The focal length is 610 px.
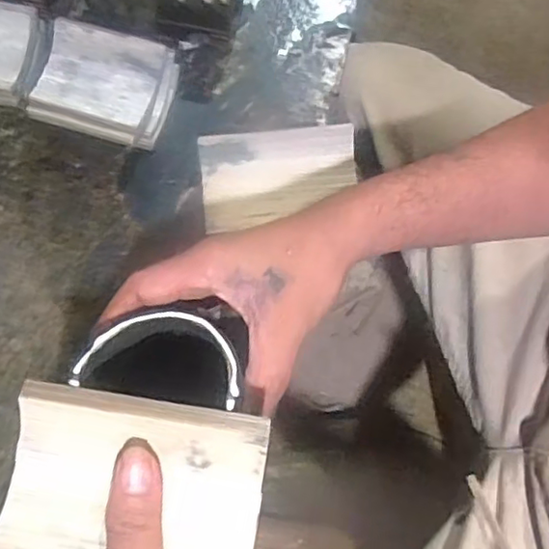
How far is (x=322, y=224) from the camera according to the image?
0.343 meters

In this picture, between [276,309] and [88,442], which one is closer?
[88,442]

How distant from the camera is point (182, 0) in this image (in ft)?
1.390

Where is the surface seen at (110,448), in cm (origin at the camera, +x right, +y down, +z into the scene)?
(-7.6, 7.7, 30.1)

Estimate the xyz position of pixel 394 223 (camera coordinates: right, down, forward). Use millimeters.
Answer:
(69, -32, 353)

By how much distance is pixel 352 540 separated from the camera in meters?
0.801

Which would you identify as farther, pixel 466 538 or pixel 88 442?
pixel 466 538

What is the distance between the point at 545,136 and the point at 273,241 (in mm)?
175

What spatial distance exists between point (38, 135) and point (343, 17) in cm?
27.1

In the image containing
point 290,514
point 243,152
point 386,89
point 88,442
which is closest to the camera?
point 88,442

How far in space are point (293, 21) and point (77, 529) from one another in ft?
1.295

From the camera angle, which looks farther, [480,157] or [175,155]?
[175,155]

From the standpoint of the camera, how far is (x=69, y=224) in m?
0.447

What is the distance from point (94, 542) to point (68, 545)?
1.1 cm

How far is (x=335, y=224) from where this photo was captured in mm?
342

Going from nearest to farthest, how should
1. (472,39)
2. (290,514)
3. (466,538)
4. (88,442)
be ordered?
1. (88,442)
2. (466,538)
3. (290,514)
4. (472,39)

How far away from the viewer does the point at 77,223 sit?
448 millimetres

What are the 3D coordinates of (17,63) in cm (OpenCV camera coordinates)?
(-19.4, -16.1, 43.8)

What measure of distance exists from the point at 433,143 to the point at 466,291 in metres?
0.134

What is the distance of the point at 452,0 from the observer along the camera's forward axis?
1.010m

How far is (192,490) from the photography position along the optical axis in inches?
11.84

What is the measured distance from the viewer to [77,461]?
302mm
